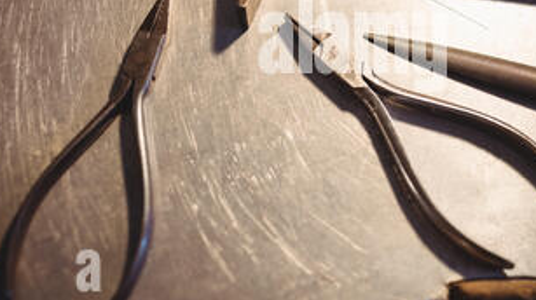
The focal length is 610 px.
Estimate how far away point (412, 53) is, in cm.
24.3
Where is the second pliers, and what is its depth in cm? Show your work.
Location: (393, 142)
Endpoints: (288, 20), (512, 264)
Size in the image = √((512 - 288)² + (264 - 20)²) = 331 px
Real size ≈ 12.5 cm
Distance from the camera = focal length · real size / size in the image = 610 · 12.5 / 331 = 23.0 cm
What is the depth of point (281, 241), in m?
0.220
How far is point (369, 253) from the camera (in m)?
0.219
